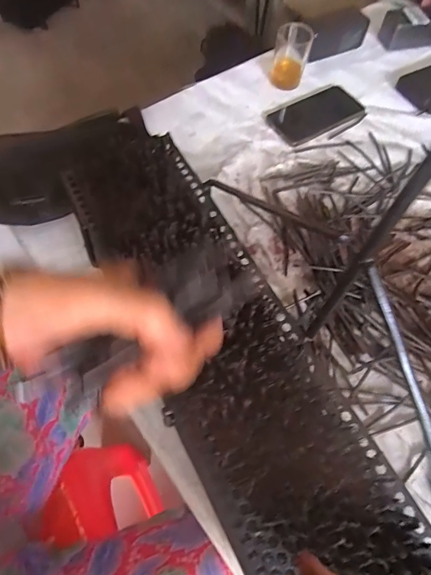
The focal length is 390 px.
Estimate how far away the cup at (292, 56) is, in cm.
66.3
